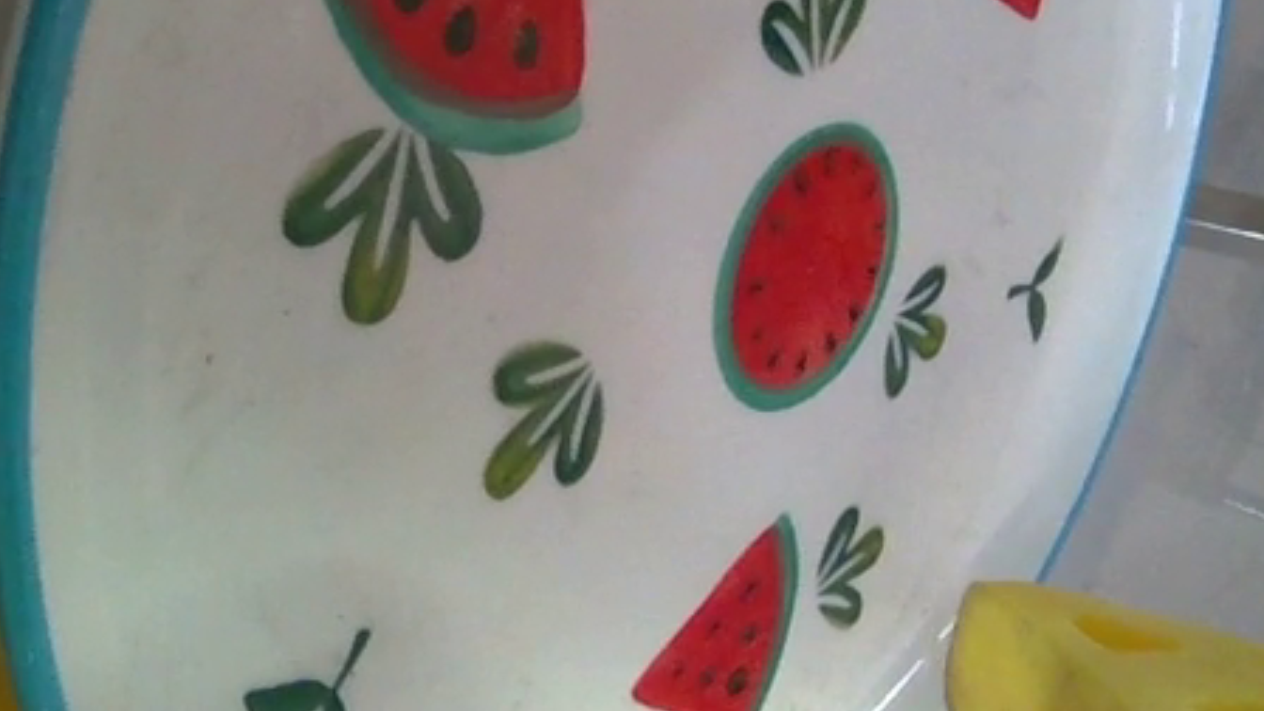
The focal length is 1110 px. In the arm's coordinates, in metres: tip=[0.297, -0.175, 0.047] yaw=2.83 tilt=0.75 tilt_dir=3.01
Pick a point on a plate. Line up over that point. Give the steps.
Plate: at (619, 35)
Where the gripper would land: (362, 536)
Gap right in the picture ≈ 0.036 m
Gap up in the picture ≈ 0.045 m
Picture right, in the arm's axes = (cos(yaw), sin(yaw)) = (cos(2.83), sin(2.83)) = (-0.952, 0.307)
Picture up, in the arm's axes = (-sin(yaw), cos(yaw)) = (-0.307, -0.952)
Move = gap right × picture right + gap up × picture up = 0.036 × (-0.952, 0.307) + 0.045 × (-0.307, -0.952) = (-0.048, -0.032) m
Target = tip + move = (0.297, -0.175) + (-0.048, -0.032) = (0.249, -0.207) m
Length of the move = √((-0.048)² + (-0.032)²) = 0.058 m
Lined up already (within 0.02 m)? 0.058 ≥ 0.02, so no
